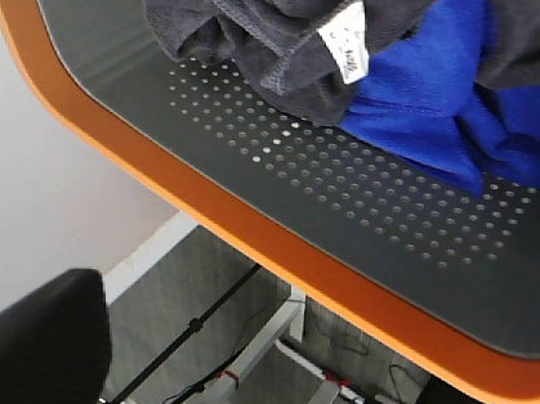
Would the grey perforated basket at (367, 214) appear on the right or left if this photo were shown mirrored?

left

In normalised coordinates running from -1 at the right edge to +1 at the left edge, is the grey perforated basket at (367, 214)'s horizontal coordinate positive or negative?

negative

Sweeping sideways from the photo's centre, which direction gets you to the edge without ever passing the blue cloth at (458, 84), right or left?

left

